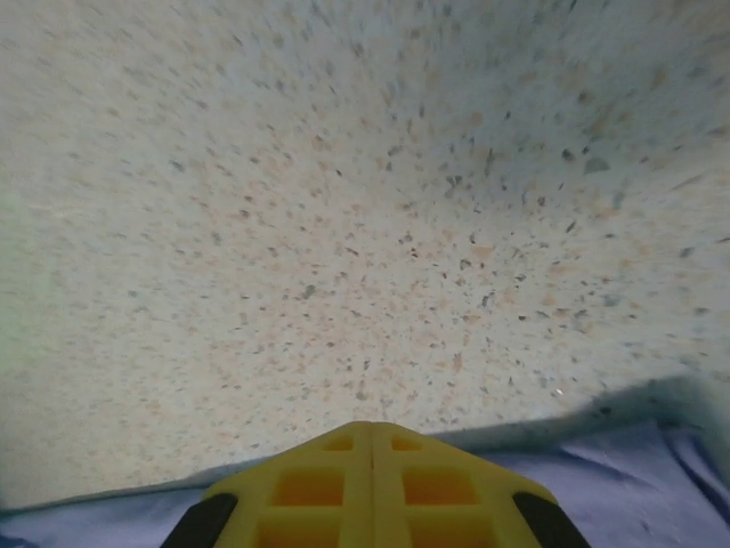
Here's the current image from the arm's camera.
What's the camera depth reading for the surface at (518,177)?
The surface at (518,177) sits 11.9 centimeters from the camera.
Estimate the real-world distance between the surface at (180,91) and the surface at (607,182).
A string stretched from the surface at (180,91) to the surface at (607,182) would measure 14.8 centimeters.
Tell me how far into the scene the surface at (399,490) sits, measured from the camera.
The surface at (399,490) has a depth from the camera of 6.4 centimeters.
